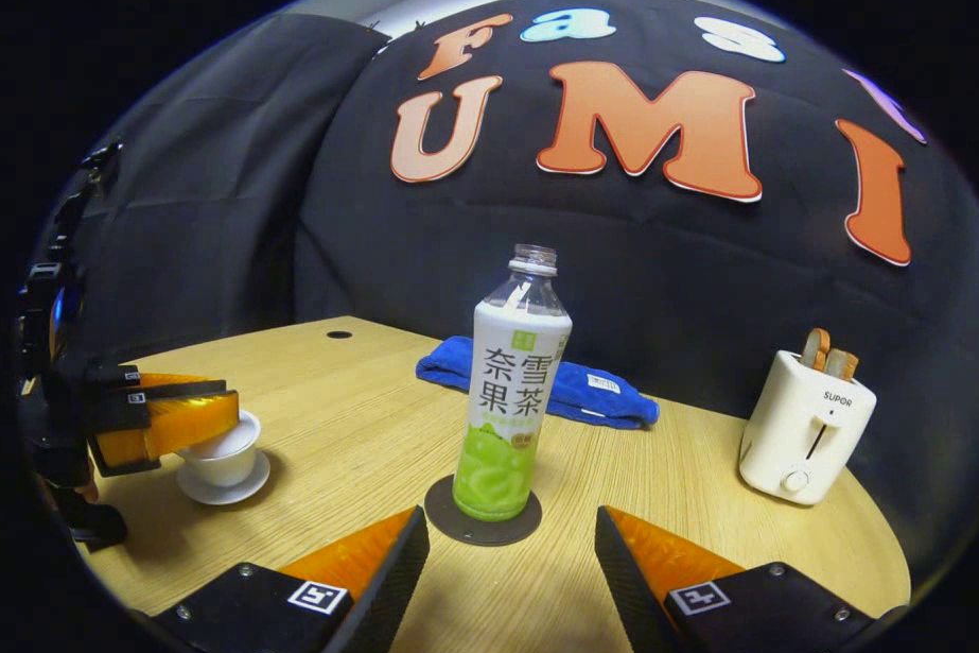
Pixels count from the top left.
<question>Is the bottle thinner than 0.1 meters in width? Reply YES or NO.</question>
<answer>YES</answer>
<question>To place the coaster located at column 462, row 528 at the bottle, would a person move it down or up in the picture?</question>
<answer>up</answer>
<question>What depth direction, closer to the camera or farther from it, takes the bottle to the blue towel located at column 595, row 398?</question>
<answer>farther</answer>
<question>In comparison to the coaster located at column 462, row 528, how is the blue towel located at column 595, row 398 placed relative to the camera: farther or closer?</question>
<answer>farther</answer>
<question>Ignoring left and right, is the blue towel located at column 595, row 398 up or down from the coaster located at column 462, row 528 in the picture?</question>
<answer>up</answer>
